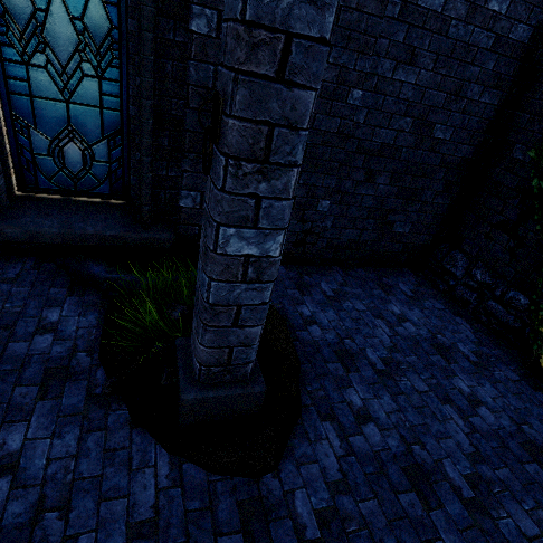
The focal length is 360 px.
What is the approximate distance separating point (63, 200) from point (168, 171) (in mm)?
1442

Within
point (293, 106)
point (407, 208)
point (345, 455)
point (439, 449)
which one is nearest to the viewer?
point (293, 106)

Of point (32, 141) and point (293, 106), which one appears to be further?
point (32, 141)

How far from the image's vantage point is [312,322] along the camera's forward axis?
15.4 feet

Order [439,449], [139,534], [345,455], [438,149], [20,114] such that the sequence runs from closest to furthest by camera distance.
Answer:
[139,534]
[345,455]
[439,449]
[20,114]
[438,149]

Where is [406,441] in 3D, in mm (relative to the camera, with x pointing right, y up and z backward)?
(1300, -1646, -3331)

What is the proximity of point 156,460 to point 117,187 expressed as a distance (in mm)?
3625

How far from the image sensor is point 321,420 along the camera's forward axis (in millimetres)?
3356

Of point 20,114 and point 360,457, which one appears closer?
point 360,457

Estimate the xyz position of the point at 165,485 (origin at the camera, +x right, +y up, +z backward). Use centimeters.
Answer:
(-78, -160, -259)

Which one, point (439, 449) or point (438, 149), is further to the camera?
point (438, 149)

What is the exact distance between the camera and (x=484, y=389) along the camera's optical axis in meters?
4.20

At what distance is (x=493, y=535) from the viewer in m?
2.71

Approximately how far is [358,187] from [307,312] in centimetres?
212

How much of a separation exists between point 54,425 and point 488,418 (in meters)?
4.26

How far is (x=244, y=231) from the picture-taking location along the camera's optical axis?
87.1 inches

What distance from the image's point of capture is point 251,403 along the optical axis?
117 inches

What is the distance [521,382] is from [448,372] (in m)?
1.02

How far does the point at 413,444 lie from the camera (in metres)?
3.32

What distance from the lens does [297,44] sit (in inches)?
69.4

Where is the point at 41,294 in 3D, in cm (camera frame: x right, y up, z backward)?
(-263, -28, -414)

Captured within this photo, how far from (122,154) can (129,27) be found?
145 centimetres

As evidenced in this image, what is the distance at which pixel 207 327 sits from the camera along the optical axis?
2563 millimetres
